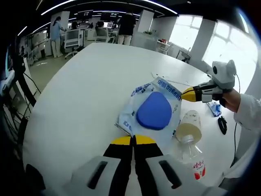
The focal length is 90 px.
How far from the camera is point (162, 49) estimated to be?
8.492 ft

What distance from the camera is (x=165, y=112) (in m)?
0.171

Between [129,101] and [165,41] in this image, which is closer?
[129,101]

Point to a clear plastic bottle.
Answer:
(189,141)

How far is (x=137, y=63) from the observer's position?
1.479ft

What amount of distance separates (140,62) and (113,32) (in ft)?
9.166

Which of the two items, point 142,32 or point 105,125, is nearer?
point 105,125

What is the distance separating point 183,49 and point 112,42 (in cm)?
277.8

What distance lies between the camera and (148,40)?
1.254 m

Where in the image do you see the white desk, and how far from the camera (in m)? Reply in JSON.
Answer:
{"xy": [81, 89], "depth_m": 0.228}

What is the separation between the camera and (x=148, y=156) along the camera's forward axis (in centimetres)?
6.3

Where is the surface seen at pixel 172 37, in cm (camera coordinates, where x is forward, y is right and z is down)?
(328.8, 199.7, -305.7)

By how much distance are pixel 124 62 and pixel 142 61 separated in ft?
0.426

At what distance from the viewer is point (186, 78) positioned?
0.512 metres

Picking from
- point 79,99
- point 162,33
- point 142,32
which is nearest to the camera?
point 79,99

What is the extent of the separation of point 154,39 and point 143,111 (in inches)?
61.17

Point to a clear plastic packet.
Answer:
(153, 108)

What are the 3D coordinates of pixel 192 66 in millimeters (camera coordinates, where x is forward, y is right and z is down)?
(947, 821, -425)

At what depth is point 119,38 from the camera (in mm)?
2107

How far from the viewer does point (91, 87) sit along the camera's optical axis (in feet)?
0.807
